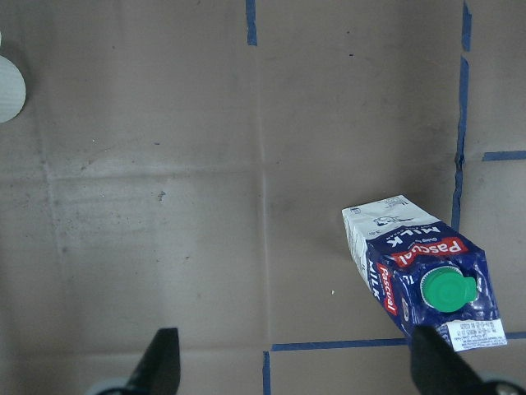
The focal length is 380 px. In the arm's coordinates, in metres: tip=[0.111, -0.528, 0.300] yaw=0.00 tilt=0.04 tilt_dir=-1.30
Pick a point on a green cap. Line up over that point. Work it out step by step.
Green cap: at (446, 290)
Spot straight below the gripper: (272, 208)
Gap right in the picture: about 0.120 m
Gap up in the picture: about -0.029 m
Picture right, in the arm's axes = (cos(yaw), sin(yaw)) = (cos(0.00), sin(0.00)) = (1.000, 0.000)
Picture up, in the arm's axes = (-sin(yaw), cos(yaw)) = (0.000, 1.000)
Move = gap right * picture right + gap up * picture up = 0.120 * (1.000, 0.000) + (-0.029) * (0.000, 1.000) = (0.120, -0.029) m
Goal = tip + move = (0.111, -0.528) + (0.120, -0.029) = (0.231, -0.557) m
Distance to move = sqrt(0.120^2 + (-0.029)^2) = 0.123 m
Lined up before the move (within 0.02 m)? 0.123 >= 0.02, so no
